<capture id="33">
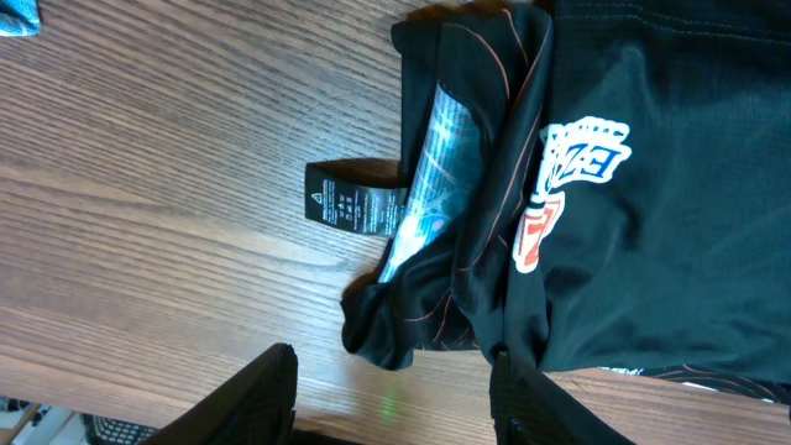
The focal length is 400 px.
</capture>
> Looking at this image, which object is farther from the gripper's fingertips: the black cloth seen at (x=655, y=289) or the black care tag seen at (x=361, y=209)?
black cloth
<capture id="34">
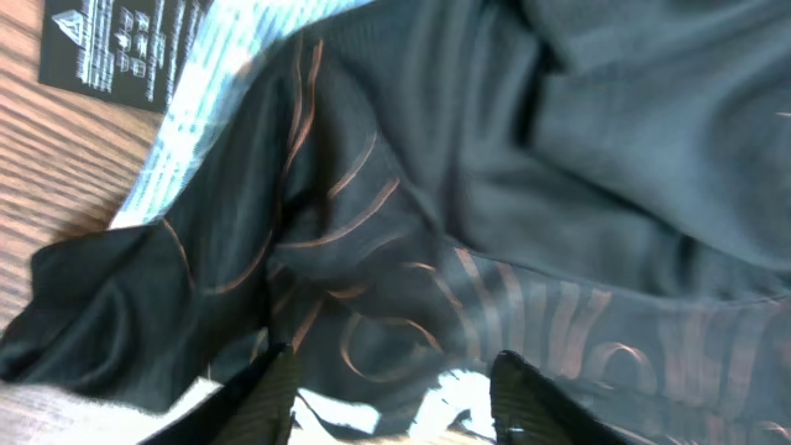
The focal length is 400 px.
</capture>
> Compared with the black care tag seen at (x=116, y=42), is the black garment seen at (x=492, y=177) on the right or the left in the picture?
right
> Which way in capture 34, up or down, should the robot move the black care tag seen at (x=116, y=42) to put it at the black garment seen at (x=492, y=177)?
down
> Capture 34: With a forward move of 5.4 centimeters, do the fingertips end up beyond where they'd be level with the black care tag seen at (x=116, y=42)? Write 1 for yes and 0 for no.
1
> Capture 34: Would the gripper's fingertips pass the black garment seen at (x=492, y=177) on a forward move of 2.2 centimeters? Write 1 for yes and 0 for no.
0
